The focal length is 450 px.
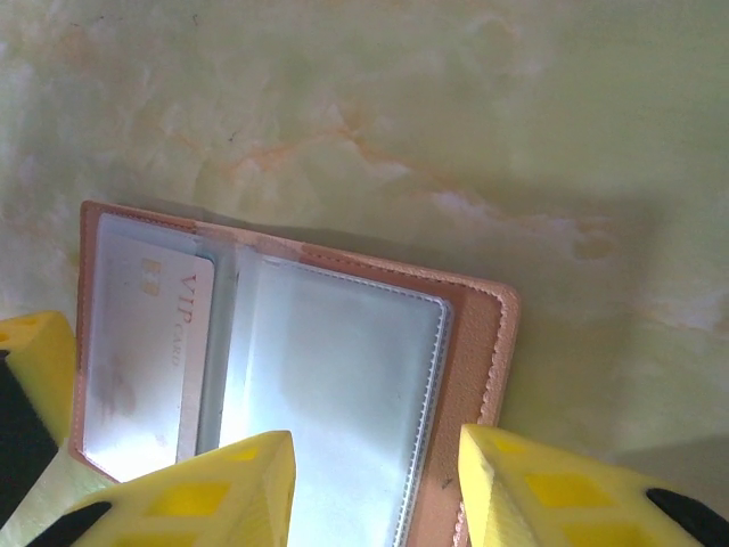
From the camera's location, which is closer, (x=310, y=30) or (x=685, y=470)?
(x=685, y=470)

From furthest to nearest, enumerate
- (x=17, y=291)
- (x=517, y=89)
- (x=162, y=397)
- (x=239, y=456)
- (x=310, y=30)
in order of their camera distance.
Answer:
(x=17, y=291) > (x=162, y=397) > (x=310, y=30) > (x=517, y=89) > (x=239, y=456)

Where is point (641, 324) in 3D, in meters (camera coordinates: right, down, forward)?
(0.057, 0.010, 0.091)

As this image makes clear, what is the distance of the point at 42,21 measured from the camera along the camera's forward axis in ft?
0.60

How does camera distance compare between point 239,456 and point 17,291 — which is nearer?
point 239,456

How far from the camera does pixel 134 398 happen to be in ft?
0.51

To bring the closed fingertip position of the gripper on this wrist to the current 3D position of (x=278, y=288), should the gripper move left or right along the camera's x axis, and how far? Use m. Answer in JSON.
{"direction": "left", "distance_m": 0.027}

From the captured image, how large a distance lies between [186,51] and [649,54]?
13.4 centimetres

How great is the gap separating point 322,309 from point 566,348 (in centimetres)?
6.1

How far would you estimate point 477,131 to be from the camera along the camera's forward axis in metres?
0.10

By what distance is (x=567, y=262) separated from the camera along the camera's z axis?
9.7 centimetres

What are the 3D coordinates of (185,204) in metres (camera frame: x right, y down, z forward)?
(-0.062, -0.024, 0.150)

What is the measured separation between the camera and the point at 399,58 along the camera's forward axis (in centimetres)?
11.3

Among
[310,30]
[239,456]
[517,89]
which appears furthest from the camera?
[310,30]

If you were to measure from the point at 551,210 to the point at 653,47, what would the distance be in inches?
1.45

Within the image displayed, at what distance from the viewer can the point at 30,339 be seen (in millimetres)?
121

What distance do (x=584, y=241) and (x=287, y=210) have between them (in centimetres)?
8.0

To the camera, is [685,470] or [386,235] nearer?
[685,470]

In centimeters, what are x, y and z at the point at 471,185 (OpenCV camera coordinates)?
(2.5, -2.1, 10.6)

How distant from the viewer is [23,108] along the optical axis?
193 mm

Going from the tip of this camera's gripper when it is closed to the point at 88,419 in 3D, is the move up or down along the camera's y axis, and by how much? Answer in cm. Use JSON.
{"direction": "down", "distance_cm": 2.0}

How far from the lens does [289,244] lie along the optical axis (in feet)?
0.42

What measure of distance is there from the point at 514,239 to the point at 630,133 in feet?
0.10

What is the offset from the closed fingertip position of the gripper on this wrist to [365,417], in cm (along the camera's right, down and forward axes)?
(-0.2, 0.1, 2.4)

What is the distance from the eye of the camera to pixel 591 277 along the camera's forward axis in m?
0.10

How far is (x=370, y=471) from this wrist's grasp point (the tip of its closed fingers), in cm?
2.9
